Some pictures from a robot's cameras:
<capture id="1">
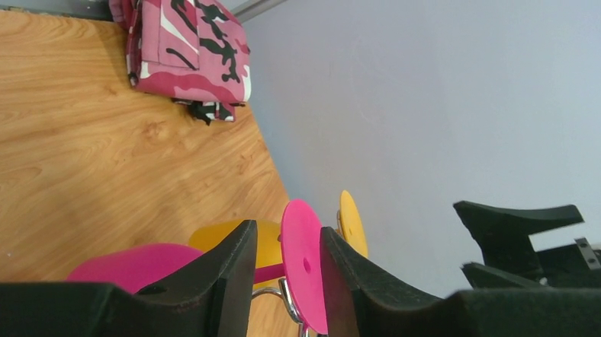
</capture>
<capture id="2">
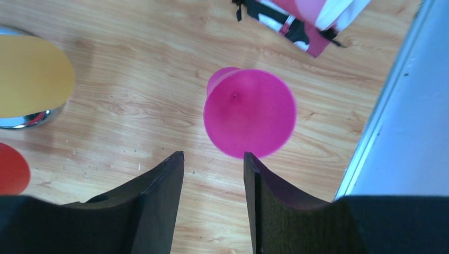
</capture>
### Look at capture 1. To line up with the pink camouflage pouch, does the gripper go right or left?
left

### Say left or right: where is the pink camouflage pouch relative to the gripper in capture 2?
right

